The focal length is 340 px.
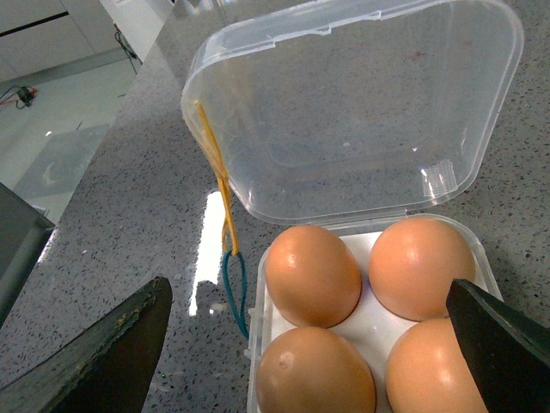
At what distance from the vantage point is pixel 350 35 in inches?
4.46

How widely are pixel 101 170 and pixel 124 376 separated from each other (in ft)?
0.965

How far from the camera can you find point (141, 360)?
0.085 metres

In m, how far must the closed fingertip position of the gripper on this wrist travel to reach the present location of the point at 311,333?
0.029

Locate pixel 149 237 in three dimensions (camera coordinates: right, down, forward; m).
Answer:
(-0.093, 0.019, 0.251)

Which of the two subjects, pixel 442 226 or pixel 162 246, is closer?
pixel 442 226

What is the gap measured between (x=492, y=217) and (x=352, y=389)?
13.5cm

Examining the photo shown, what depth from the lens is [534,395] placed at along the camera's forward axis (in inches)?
2.73

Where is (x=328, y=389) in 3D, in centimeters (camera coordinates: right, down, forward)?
(1.6, 5.5, 10.5)

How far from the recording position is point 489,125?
113mm

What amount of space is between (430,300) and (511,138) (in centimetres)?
15.7

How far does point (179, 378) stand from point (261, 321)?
0.066 meters

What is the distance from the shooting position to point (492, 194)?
0.197 m

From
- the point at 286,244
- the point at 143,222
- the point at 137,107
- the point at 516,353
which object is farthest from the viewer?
the point at 137,107

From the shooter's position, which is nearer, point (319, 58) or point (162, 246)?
point (319, 58)

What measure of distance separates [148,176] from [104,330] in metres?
0.243

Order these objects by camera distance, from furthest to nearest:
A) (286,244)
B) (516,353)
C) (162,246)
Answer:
(162,246) → (286,244) → (516,353)

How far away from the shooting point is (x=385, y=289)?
0.134 metres

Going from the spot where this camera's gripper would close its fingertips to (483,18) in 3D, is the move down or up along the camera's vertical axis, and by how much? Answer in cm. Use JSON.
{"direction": "up", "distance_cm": 7.2}

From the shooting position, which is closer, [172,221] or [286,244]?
[286,244]

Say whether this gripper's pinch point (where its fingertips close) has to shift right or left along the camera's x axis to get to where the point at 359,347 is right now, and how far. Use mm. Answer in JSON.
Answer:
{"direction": "right", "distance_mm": 26}

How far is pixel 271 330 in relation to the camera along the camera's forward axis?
0.488 feet

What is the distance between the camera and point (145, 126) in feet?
1.178

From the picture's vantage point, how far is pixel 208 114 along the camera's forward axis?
0.116m

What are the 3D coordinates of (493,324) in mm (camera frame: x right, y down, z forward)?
(51, 27, 79)

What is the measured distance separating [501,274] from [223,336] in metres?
0.146

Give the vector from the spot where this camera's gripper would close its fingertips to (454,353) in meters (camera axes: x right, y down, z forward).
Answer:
(0.045, 0.020, 0.001)
